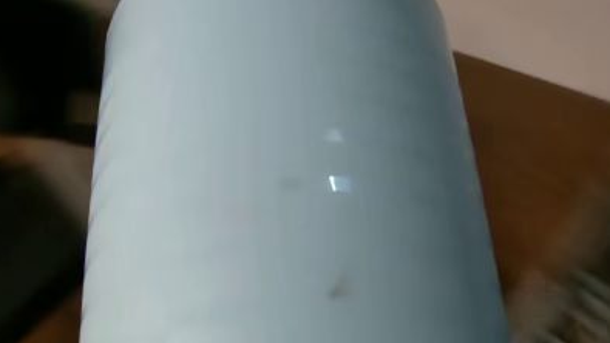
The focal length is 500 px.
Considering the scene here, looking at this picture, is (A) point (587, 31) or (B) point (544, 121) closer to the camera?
(A) point (587, 31)

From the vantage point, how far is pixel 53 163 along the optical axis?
729mm

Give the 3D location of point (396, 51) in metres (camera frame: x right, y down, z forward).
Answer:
(0.014, -0.019, 0.081)

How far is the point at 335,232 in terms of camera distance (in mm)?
64

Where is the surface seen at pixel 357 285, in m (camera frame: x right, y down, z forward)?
(0.007, 0.014, 0.062)

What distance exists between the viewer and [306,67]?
7.3cm

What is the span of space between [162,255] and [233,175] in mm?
14

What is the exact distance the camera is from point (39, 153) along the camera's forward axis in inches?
29.53

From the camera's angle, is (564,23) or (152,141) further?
(564,23)

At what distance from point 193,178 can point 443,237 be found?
0.118 feet

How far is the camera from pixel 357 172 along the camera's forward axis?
6.8 cm

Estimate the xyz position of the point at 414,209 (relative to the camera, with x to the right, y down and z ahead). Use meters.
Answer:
(0.015, 0.005, 0.070)

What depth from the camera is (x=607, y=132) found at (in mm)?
541

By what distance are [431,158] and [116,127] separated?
50 mm

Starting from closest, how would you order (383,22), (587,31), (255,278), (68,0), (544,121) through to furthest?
(255,278)
(383,22)
(68,0)
(587,31)
(544,121)

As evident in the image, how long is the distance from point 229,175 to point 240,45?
0.020 metres

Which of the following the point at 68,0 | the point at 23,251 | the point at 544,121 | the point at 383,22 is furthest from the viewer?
the point at 23,251

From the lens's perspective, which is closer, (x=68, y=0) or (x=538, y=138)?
(x=68, y=0)

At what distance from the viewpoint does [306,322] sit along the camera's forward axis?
0.060 metres

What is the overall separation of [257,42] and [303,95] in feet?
0.036

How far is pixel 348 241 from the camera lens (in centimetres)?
6.4

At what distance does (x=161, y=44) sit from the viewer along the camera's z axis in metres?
0.079

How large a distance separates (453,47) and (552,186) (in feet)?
0.825
